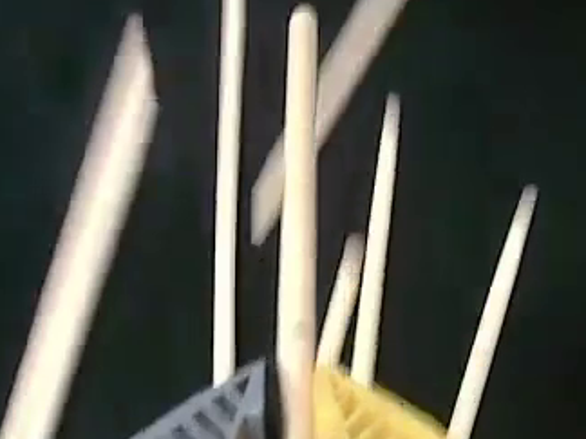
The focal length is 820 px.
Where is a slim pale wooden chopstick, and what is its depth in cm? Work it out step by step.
Location: (125, 118)
Opposite edges: (38, 303), (90, 319)
Size in pixels = sqrt((90 - 38)**2 + (319 - 303)**2) = 54 px
Physical size ~ 1.5 cm
Distance from the camera = focal length * physical size / size in pixels = 820 * 1.5 / 54 = 22.8 cm
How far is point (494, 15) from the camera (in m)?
0.26
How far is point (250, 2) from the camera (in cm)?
25.7
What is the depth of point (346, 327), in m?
0.23
